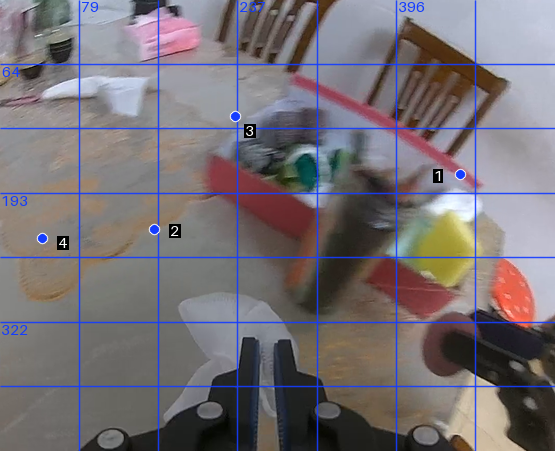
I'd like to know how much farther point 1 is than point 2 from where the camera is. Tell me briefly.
Around 58 millimetres, I think.
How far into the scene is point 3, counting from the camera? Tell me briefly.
Looks like 439 millimetres.
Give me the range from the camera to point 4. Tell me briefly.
Looks like 241 millimetres.
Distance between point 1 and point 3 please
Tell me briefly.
Best guess: 312 millimetres.
